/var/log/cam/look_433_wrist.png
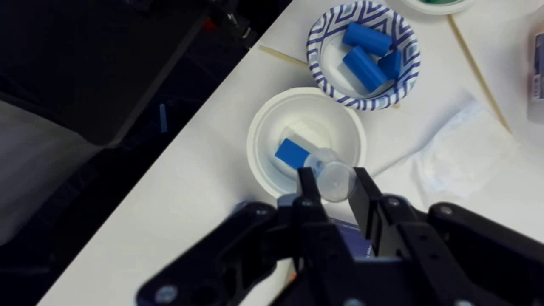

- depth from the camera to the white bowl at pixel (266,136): 18.1in.
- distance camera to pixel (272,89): 18.5in.
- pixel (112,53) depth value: 13.2in.
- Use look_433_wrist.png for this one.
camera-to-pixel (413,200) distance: 17.7in.
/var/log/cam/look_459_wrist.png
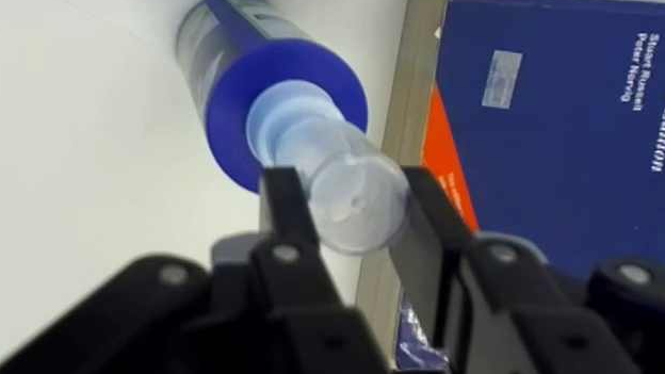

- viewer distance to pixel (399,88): 15.8in.
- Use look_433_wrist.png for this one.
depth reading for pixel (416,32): 17.6in.
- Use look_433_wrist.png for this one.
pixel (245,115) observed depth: 18.7in.
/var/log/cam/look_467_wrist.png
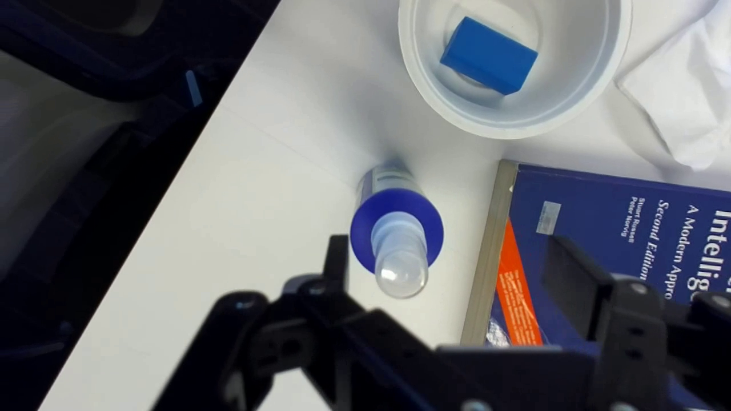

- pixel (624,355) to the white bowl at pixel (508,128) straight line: 9.4in.
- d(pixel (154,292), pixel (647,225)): 16.9in.
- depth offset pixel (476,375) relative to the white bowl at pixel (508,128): -8.4in.
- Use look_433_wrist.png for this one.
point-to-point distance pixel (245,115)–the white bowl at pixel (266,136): 1.9in.
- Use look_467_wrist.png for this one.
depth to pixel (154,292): 15.4in.
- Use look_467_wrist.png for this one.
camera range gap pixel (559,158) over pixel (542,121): 2.5in.
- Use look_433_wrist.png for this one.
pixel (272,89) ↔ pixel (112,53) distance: 8.6in.
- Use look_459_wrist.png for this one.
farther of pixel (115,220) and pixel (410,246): Pixel (115,220).
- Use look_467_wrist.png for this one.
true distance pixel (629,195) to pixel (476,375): 11.9in.
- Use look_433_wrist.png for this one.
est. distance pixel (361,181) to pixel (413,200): 13.6in.
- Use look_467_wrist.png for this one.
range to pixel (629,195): 12.9in.
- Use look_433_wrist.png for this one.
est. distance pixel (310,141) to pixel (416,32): 8.5in.
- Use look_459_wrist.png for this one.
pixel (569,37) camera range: 14.7in.
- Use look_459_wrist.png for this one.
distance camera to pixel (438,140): 14.9in.
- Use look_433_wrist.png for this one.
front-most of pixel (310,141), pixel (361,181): Pixel (361,181).
